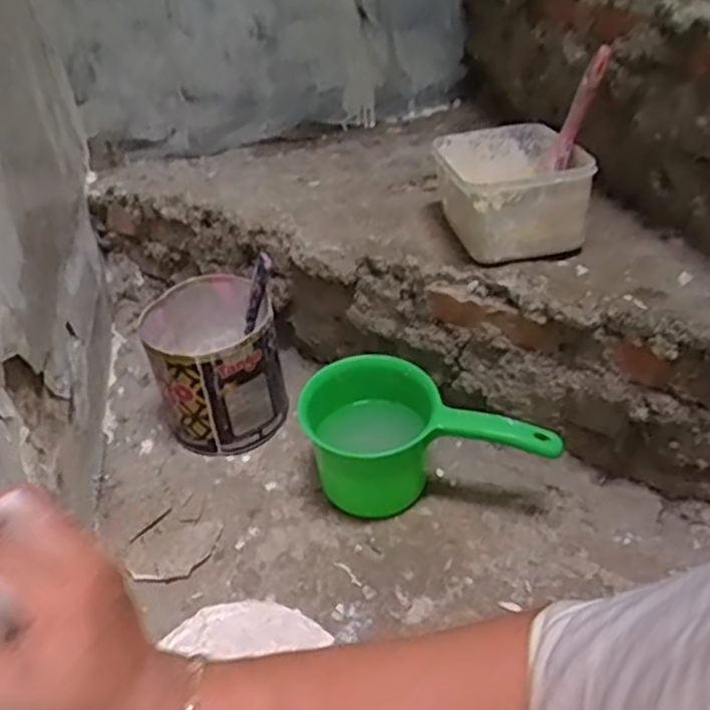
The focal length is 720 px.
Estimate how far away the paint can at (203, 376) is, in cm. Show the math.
Edges: (212, 273), (212, 456)
Real size ≈ 21.6 cm
Size in pixels = 456 − 273 = 183 px
Distance = focal length × real size / size in pixels = 720 × 21.6 / 183 = 85.0 cm
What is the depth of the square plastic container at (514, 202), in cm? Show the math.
Edges: (436, 170), (597, 170)
Real size ≈ 17.7 cm
Size in pixels = 597 − 436 = 161 px
Distance = focal length × real size / size in pixels = 720 × 17.7 / 161 = 79.2 cm
